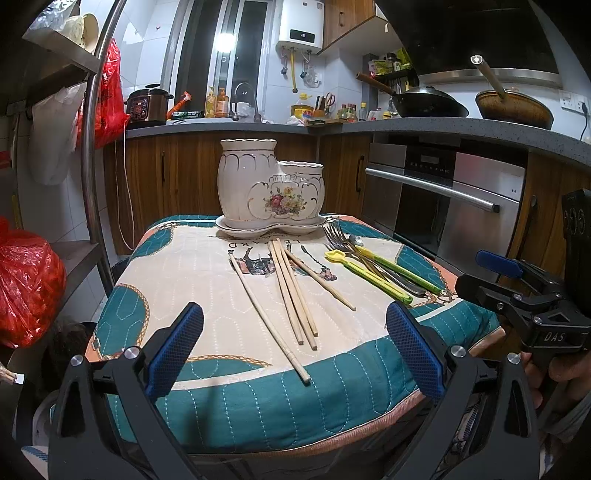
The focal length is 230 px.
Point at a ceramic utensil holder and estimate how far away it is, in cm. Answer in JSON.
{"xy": [269, 184], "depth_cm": 31.7}
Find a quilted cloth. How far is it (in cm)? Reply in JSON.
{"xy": [207, 398], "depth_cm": 10.8}
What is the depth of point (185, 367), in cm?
12.5
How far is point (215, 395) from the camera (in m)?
0.111
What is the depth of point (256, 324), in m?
0.177
